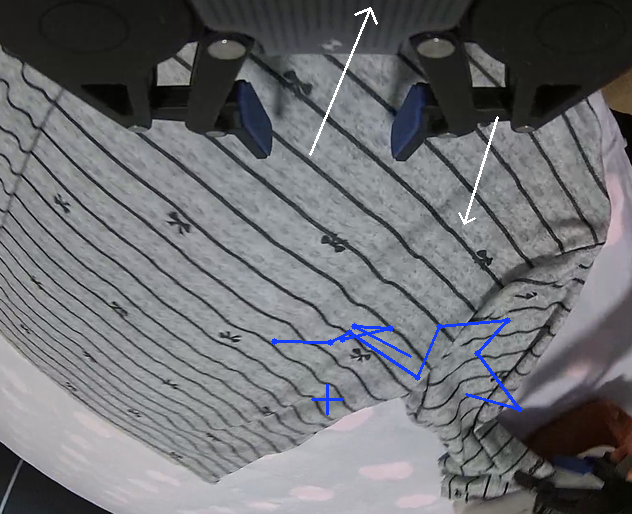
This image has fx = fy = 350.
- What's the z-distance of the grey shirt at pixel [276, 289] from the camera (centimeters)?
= 25.1
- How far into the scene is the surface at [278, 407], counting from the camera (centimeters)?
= 32.3
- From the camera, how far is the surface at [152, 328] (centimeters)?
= 28.7
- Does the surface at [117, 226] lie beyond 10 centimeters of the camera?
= yes
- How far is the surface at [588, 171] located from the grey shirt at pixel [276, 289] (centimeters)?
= 23.4
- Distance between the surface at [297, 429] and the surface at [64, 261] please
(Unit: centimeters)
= 27.5
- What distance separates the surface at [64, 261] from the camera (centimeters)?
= 25.8
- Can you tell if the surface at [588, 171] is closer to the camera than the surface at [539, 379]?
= yes
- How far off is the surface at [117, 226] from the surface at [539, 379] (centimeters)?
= 42.1
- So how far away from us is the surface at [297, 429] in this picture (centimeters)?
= 33.7
